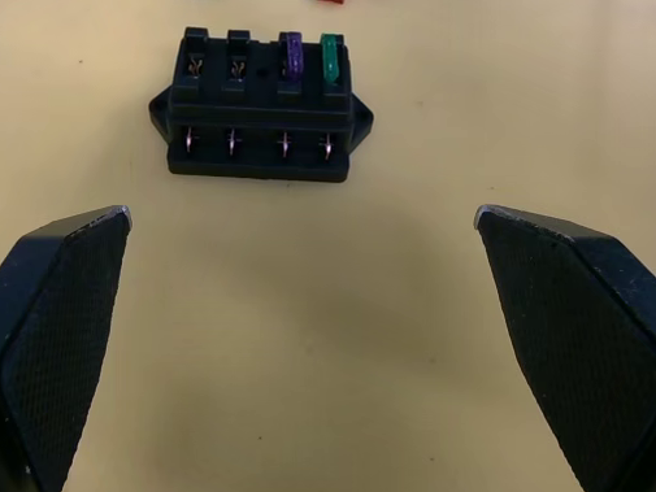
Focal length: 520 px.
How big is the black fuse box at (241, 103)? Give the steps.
True size ≈ 8.1 cm
Endpoints: (154, 99), (369, 110)
Apparent size = √((369 − 154)² + (110 − 99)²) = 215 px
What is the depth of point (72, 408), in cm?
7.3
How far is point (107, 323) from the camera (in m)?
0.093
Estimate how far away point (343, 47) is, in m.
0.178
